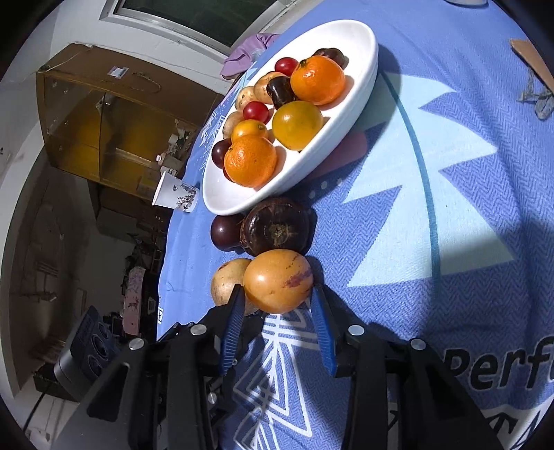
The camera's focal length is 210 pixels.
<question>Seen from the wrist camera, is moving the orange fruit at (x=318, y=80) toward the paper cup at (x=173, y=194) a move to the right or to the left?
[a] right
[b] left</question>
<answer>b</answer>
<question>Would carrying the dark fruit at (x=277, y=222) to the paper cup at (x=173, y=194) move it farther from the camera or closer to the camera?
[a] closer
[b] farther</question>
<answer>b</answer>
<question>Tell me whether the orange fruit at (x=318, y=80) needs to go down or up in the image to reach the paper cup at (x=173, y=194).
[a] up
[b] down</question>
<answer>b</answer>
<question>would the larger orange-brown fruit at (x=277, y=280) travel farther from the camera or closer to it on its way to the paper cup at (x=173, y=194)?
[a] closer
[b] farther</question>
<answer>b</answer>
<question>with the larger orange-brown fruit at (x=277, y=280) as reference, is the paper cup at (x=173, y=194) up or down in the image
[a] down
[b] up</question>
<answer>b</answer>
<question>Which way across the photo must the paper cup at (x=173, y=194) be dragged so that it reaches the dark fruit at (x=277, y=222)? Select right or left.
[a] right
[b] left</question>
<answer>a</answer>
